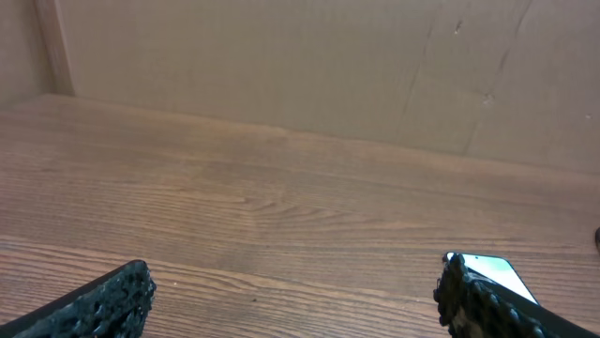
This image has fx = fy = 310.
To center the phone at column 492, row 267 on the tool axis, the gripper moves 9 in to the right and 7 in down.
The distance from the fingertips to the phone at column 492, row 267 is 13 in.
